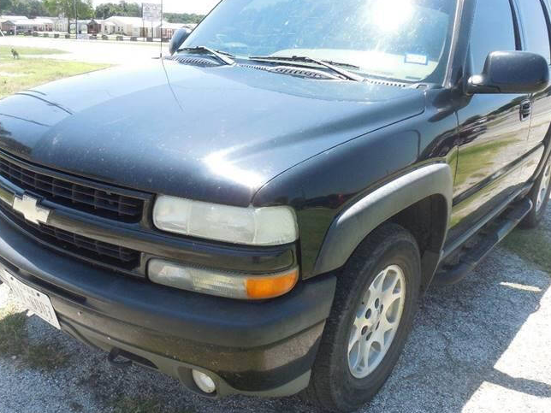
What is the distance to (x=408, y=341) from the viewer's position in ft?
9.98

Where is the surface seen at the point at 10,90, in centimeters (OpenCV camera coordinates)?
(-551, -242, 1116)

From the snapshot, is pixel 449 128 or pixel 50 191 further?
pixel 449 128

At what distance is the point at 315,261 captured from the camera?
1810mm

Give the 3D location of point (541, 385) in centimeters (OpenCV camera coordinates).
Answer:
(134, 90, 272)

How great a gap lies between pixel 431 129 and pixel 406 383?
1248 millimetres

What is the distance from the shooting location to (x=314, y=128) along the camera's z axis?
1988 millimetres

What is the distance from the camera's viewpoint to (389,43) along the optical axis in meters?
2.71

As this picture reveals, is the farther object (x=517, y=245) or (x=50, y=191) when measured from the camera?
(x=517, y=245)

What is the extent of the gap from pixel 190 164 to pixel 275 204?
31cm

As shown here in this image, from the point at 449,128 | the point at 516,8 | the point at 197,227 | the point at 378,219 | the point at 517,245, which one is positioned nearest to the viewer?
the point at 197,227

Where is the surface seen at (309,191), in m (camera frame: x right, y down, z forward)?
(0.11, -0.05, 1.76)

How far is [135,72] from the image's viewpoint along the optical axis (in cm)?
284

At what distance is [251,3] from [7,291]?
2.31 metres

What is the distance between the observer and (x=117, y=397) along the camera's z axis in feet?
7.88

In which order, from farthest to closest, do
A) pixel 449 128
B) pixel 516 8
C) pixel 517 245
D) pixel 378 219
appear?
pixel 517 245 > pixel 516 8 > pixel 449 128 > pixel 378 219

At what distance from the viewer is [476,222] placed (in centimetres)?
339

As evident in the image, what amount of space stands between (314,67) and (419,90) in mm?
531

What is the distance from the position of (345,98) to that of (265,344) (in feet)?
3.66

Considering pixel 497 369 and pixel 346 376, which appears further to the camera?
pixel 497 369

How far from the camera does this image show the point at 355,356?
2350 mm

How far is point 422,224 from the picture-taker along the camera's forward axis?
2.66 m

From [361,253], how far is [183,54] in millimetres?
1862
